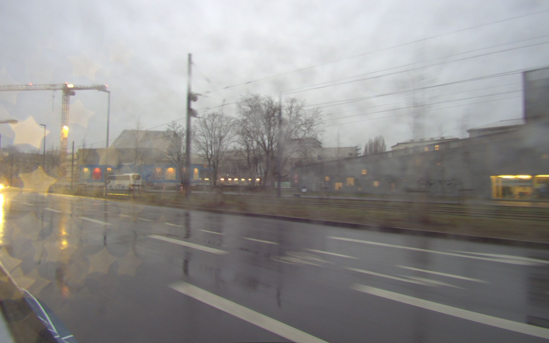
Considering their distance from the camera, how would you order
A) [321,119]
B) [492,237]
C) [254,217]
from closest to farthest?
[492,237] < [254,217] < [321,119]

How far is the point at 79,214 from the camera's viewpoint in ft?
45.1

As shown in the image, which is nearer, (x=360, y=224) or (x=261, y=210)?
(x=360, y=224)

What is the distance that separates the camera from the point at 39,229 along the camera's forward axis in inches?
369

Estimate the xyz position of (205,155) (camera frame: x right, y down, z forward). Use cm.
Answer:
(-1360, -305, 6001)

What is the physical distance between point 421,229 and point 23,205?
77.6ft

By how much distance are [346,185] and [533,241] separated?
3848cm

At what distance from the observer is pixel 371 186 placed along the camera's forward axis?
41706 mm

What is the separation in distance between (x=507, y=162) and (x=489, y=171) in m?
1.80

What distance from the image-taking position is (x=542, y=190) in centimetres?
2907

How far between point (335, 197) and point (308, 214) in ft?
84.3

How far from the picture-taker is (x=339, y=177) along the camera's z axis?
38.2 m

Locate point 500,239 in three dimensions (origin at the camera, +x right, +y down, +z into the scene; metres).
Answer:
(5.42, 1.57, 6.73)

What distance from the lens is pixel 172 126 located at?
2330 inches

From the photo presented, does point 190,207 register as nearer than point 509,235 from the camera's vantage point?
No

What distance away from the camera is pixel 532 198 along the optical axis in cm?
2955

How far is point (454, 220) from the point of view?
10649 millimetres

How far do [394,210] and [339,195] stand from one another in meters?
30.8

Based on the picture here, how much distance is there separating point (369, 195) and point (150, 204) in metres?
32.2

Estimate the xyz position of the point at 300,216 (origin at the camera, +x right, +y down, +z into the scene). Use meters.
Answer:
(1.23, 1.84, 11.67)

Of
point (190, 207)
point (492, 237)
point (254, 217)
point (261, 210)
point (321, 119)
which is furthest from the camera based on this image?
point (321, 119)

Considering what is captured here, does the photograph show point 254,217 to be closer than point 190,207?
Yes

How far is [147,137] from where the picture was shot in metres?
21.9
